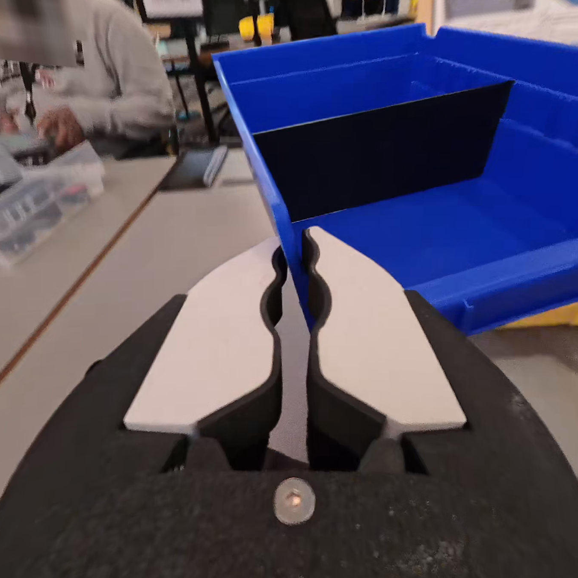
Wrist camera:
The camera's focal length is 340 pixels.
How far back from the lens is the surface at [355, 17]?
275.1 cm.

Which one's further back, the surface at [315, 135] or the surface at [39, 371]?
The surface at [39, 371].

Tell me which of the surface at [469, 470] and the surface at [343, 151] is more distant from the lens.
The surface at [343, 151].

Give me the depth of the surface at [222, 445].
7.0 cm.

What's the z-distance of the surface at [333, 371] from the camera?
7.4 cm.

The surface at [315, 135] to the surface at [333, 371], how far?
18.6 cm.

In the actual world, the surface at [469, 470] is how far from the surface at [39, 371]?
45.2 cm.

